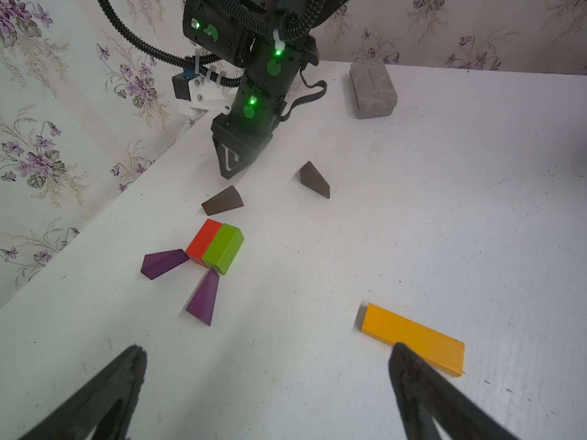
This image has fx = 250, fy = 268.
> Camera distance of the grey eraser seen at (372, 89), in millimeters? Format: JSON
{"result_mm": 495}
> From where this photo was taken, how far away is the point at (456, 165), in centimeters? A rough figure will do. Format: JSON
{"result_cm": 41}
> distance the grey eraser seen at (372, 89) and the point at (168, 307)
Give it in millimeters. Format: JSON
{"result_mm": 505}
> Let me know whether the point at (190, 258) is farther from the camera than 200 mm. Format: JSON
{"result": true}
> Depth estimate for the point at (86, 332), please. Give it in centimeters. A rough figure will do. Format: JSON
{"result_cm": 32}
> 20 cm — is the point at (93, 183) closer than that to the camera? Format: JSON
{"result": false}
